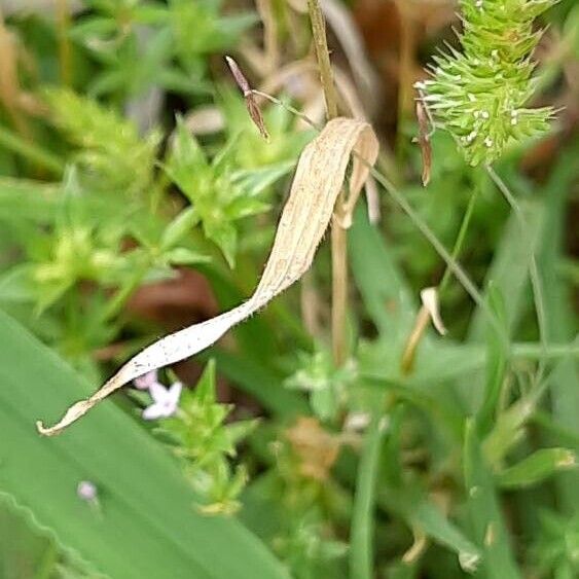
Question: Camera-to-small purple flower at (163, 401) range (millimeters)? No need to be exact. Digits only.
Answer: 171

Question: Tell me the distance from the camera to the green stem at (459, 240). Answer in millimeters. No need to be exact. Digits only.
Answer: 173

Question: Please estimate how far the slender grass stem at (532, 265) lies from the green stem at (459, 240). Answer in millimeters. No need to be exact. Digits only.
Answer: 7

